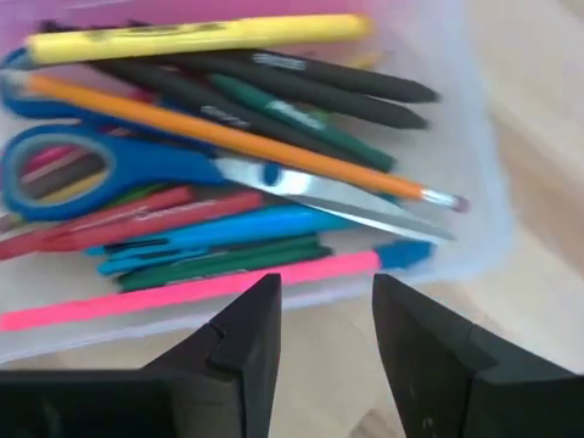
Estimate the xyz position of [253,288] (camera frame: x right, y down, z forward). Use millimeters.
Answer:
(-9, 17, 94)

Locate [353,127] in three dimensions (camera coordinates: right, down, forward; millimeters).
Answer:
(30, -44, 192)

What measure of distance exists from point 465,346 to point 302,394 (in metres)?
0.12

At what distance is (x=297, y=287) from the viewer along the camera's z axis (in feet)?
0.58

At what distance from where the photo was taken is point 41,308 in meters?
0.17

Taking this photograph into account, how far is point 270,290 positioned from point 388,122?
11.1 centimetres

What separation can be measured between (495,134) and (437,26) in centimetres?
6.3

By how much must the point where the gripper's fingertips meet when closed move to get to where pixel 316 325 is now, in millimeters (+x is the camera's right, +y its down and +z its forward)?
(1, 28, 67)

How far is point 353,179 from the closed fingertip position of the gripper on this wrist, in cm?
6.4

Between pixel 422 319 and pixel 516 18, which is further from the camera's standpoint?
pixel 516 18

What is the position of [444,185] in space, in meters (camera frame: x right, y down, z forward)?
(0.073, -0.016, 0.189)

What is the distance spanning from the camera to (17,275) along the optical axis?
0.568 feet

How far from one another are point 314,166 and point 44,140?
108 millimetres

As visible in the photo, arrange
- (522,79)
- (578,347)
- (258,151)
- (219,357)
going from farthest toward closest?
(522,79) → (578,347) → (258,151) → (219,357)

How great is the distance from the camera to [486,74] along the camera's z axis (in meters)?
0.20

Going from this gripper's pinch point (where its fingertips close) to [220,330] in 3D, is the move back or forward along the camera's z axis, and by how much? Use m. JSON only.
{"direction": "back", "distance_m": 0.037}

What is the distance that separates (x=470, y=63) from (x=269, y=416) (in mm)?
192

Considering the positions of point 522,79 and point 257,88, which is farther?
point 522,79

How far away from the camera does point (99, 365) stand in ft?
0.55

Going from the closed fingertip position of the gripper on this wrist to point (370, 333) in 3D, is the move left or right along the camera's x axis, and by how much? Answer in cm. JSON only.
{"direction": "right", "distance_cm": 2.5}

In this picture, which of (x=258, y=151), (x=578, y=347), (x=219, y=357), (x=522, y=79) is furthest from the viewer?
(x=522, y=79)

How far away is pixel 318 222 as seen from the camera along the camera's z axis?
0.17 metres

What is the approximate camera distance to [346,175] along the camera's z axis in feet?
0.52

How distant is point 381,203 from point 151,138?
0.10 metres

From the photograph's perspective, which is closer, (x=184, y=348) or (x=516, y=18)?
(x=184, y=348)

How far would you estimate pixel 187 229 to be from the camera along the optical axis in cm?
16.0

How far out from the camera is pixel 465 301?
181mm
